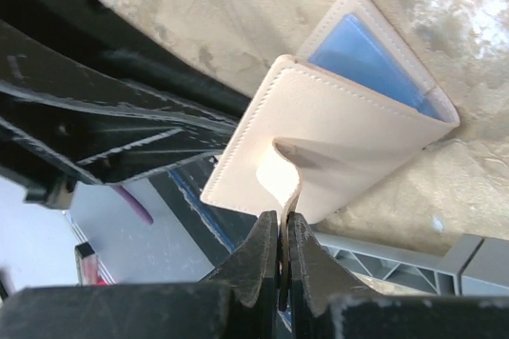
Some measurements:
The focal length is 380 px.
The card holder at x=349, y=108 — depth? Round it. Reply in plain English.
That's 14cm.

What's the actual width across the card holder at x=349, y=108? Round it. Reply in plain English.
Around 12cm across.

